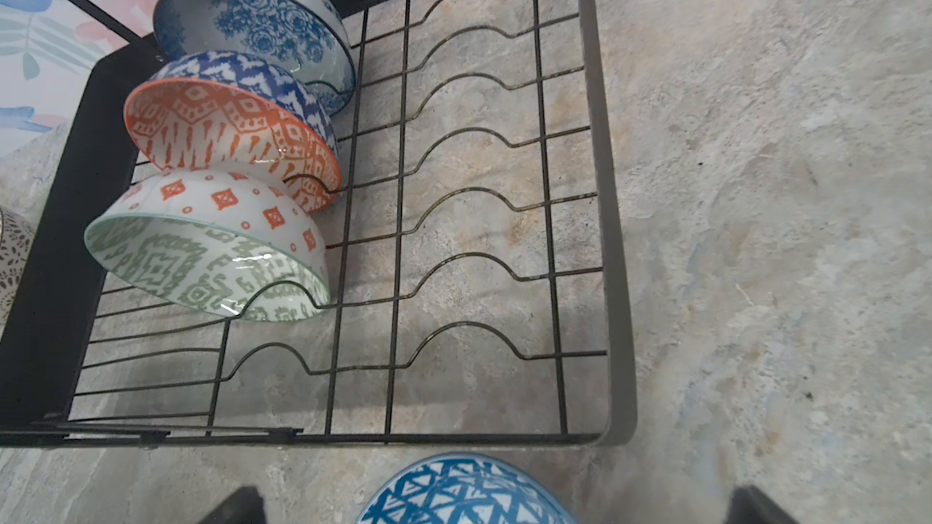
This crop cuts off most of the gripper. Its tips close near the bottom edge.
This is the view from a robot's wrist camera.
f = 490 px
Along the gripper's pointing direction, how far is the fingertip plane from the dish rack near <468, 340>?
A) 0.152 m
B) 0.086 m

A) 0.152 m

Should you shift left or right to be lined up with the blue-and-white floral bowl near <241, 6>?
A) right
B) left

B) left

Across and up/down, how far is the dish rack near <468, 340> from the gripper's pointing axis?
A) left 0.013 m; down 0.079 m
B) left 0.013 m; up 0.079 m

A) left 0.013 m; down 0.079 m

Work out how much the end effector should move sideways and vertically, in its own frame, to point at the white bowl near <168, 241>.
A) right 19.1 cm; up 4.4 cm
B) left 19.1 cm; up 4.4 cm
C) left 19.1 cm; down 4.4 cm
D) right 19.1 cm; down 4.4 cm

C) left 19.1 cm; down 4.4 cm

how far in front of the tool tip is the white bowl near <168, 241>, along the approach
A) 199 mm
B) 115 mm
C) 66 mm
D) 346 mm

A) 199 mm

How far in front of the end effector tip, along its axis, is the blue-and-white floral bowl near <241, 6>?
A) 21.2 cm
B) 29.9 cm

B) 29.9 cm

